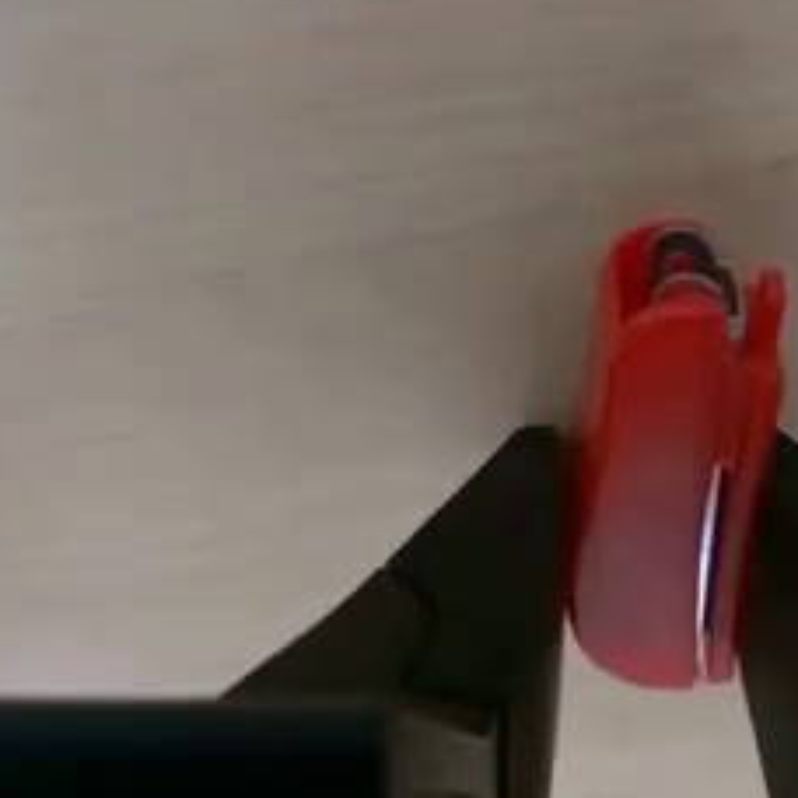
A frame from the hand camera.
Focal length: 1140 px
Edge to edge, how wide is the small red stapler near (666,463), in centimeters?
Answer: Maybe 1.6 cm.
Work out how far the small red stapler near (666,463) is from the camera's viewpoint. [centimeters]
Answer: Maybe 9.5 cm.
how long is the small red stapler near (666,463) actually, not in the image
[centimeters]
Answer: It's about 3.9 cm long.
